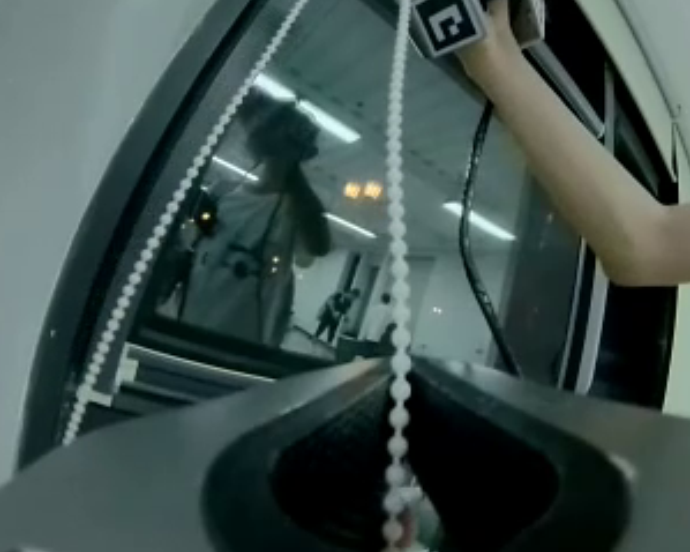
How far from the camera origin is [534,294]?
1.923ft

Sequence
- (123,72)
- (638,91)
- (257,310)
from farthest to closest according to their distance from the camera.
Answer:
(638,91)
(257,310)
(123,72)

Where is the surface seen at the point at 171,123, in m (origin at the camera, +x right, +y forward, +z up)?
(-0.149, 0.265, 0.120)

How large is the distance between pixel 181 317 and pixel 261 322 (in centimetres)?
7.2

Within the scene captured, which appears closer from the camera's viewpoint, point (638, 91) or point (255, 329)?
point (255, 329)

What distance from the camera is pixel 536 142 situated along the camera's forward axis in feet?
0.87

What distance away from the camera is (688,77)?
3.137 ft

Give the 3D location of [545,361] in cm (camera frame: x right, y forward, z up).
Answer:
(38.2, 62.1, -18.3)

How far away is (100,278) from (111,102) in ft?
0.43

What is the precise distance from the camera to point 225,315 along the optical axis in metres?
0.32

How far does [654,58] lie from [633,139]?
0.56 m

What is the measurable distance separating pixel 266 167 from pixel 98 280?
0.562ft

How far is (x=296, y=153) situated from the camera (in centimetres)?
33.0

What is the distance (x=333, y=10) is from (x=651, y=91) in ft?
5.01

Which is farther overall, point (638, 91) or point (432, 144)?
point (638, 91)

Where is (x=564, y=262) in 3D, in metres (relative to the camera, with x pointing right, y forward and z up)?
(0.451, 0.639, 0.013)

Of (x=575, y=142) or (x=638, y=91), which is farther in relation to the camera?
(x=638, y=91)

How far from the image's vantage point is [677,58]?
89.4cm

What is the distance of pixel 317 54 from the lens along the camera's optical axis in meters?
0.32

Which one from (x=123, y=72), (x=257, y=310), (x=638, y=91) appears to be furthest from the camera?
(x=638, y=91)

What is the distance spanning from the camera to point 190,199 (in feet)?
0.94

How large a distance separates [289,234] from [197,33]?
202 millimetres

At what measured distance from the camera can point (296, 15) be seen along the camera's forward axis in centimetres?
30.1
